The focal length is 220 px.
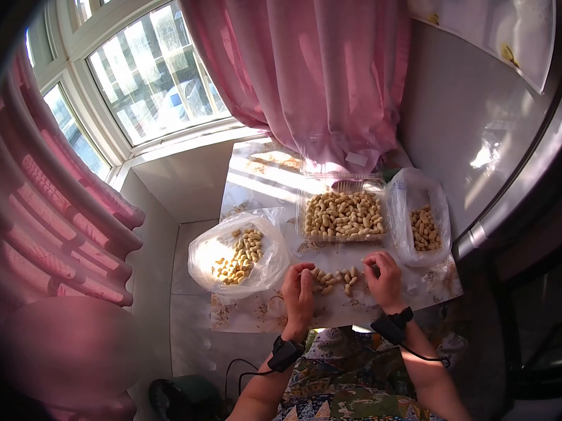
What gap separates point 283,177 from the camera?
2.060 ft

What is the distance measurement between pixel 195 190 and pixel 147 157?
0.976 feet

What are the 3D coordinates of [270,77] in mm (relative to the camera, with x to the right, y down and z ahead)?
(-40, -371, 522)

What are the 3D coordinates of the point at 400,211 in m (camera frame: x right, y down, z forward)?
(0.266, 0.004, 0.429)

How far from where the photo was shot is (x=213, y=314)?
0.442m

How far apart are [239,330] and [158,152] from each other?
2.714ft

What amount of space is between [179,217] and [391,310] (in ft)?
3.952

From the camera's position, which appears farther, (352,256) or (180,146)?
(180,146)

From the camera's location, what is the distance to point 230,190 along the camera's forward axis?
2.068ft

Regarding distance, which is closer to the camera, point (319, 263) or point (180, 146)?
point (319, 263)

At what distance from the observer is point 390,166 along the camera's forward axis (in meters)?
0.586

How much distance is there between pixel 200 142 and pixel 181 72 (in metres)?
0.314

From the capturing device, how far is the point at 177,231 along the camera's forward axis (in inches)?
48.47

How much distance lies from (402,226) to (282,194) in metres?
0.324

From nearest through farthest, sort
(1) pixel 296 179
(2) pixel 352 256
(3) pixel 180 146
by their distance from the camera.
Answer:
1. (2) pixel 352 256
2. (1) pixel 296 179
3. (3) pixel 180 146

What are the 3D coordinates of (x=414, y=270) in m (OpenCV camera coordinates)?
(0.304, 0.142, 0.413)

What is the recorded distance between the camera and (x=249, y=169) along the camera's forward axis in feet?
2.191

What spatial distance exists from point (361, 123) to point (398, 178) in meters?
0.235

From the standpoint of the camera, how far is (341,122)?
1.965 feet

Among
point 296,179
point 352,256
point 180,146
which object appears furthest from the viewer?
point 180,146

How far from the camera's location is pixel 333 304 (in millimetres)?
409

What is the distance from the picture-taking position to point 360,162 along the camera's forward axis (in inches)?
22.14
